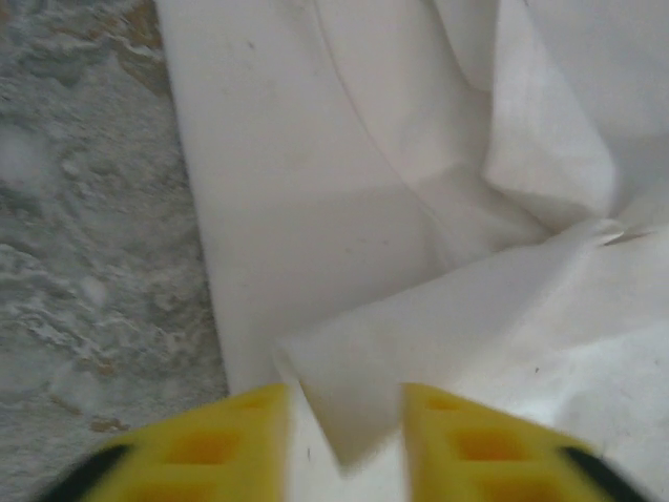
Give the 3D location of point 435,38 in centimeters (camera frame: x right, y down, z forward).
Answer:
(4.4, -9.4, 18.0)

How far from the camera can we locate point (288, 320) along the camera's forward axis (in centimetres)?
15.7

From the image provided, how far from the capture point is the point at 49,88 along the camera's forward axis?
13.4 centimetres

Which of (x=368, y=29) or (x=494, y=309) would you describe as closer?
(x=494, y=309)

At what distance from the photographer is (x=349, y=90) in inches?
6.57

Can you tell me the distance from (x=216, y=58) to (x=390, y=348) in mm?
122

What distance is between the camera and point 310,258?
0.525ft

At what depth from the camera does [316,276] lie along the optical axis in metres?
0.16

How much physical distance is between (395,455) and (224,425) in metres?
0.11

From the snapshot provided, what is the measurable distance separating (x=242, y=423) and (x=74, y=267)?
0.319 feet

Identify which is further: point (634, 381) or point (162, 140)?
point (634, 381)

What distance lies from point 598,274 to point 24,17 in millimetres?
231

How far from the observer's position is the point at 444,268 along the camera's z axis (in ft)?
0.59

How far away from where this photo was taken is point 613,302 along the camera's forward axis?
0.17m

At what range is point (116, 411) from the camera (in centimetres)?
13.8

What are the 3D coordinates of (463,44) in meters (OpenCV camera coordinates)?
(0.057, -0.092, 0.181)

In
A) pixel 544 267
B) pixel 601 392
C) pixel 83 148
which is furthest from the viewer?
pixel 601 392

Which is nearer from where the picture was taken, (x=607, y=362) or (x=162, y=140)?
(x=162, y=140)

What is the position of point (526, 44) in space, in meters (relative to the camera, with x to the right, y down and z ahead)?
(0.075, -0.080, 0.158)

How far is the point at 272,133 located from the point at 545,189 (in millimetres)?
112

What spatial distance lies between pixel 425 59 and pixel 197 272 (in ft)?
0.43

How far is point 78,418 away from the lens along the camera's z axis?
13.5 cm

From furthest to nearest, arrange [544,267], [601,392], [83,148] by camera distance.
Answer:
[601,392] → [544,267] → [83,148]
